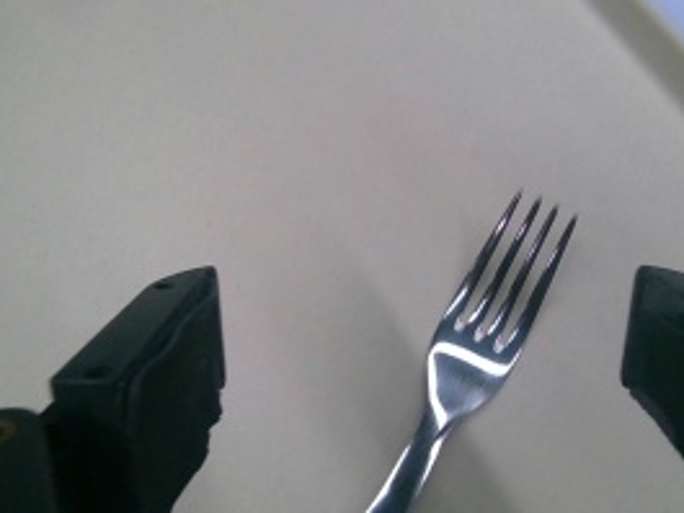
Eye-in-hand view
the spot at (x=223, y=106) vs the spot at (x=357, y=297), which is further away
Return JSON. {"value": "spot at (x=223, y=106)"}
If I'm looking through this camera, how far away is the fork located at (x=465, y=382) in metres? Return JSON. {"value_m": 0.174}
farther from camera: the spot at (x=584, y=39) or the spot at (x=442, y=509)? Return JSON. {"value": "spot at (x=584, y=39)"}
Depth-wise, which is further back, the spot at (x=140, y=73) or the spot at (x=117, y=349)? Return JSON. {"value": "spot at (x=140, y=73)"}
Looking at this photo, what's the depth of the spot at (x=91, y=73) in metres? Return JSON. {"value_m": 0.226}
Determine the distance from the fork located at (x=465, y=382) to the spot at (x=584, y=39). [metres] Return JSON. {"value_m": 0.142}
How far is it from the spot at (x=357, y=297) over to the spot at (x=91, y=73) in metres? Return JSON. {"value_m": 0.140}
